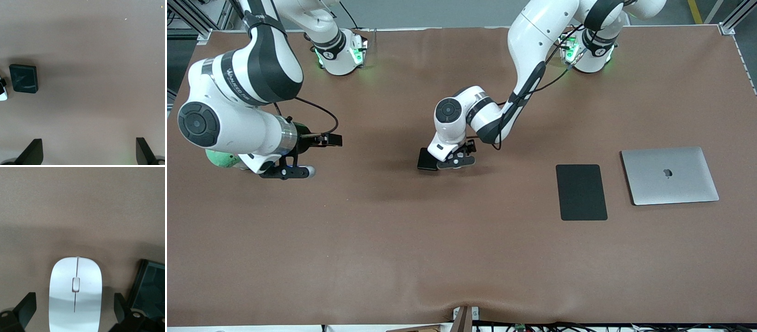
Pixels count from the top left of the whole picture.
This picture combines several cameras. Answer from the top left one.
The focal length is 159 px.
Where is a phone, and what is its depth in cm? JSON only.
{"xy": [23, 78], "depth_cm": 45.4}
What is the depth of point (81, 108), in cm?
50.3
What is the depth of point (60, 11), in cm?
38.0
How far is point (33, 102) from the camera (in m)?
0.510
